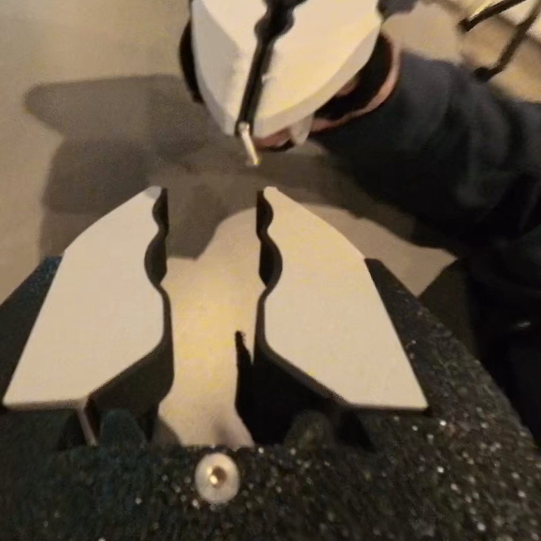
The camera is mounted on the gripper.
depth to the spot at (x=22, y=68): 7 in.
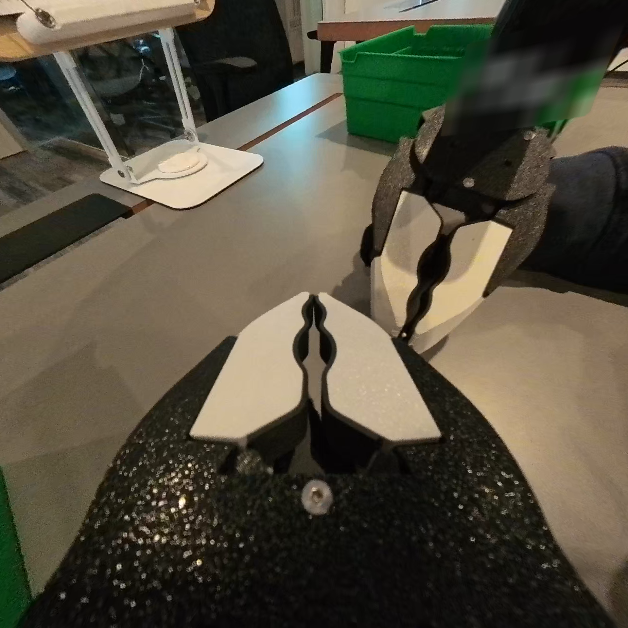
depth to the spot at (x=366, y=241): 10 in.
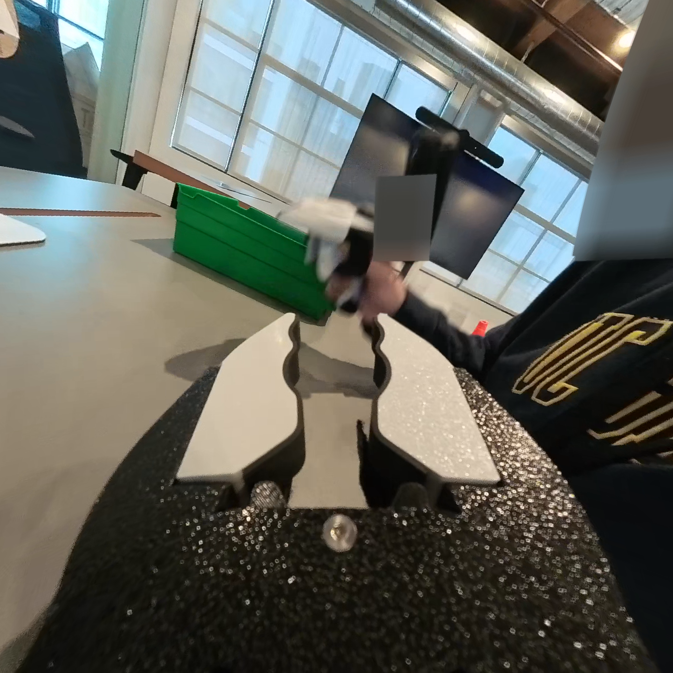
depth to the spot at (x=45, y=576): 4 in.
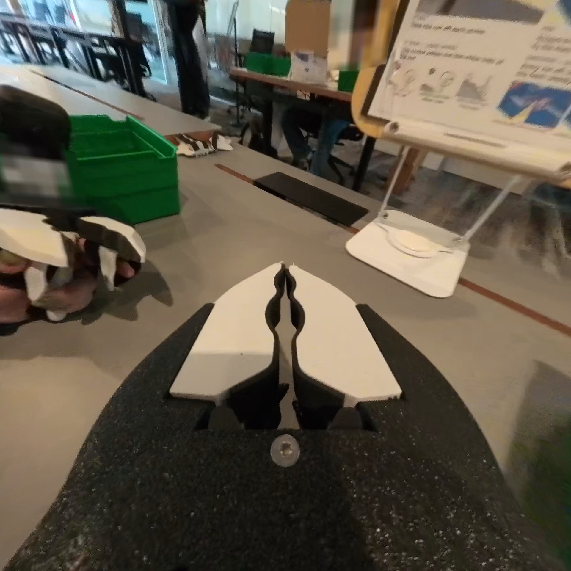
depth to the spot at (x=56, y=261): 6 in.
